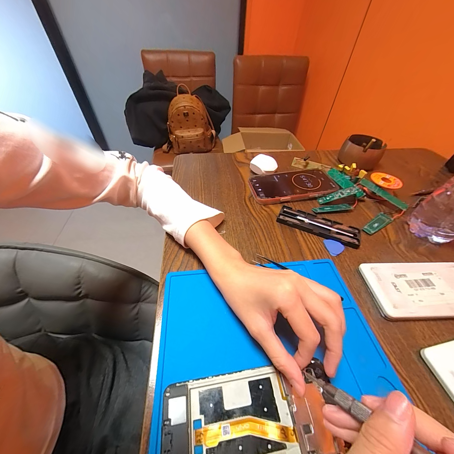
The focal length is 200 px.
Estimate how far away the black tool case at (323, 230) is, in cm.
32.5
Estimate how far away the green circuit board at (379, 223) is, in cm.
33.5
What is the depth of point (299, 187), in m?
0.385
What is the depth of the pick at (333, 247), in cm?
29.9
